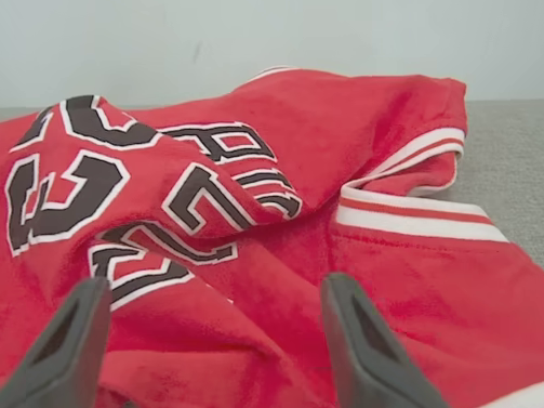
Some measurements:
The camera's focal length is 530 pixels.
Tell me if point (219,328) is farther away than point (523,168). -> No.
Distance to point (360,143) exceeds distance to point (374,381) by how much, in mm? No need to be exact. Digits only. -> 192
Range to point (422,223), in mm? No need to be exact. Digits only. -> 236
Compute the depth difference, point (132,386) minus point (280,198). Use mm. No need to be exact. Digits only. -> -74
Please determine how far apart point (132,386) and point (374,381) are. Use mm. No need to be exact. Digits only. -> 98
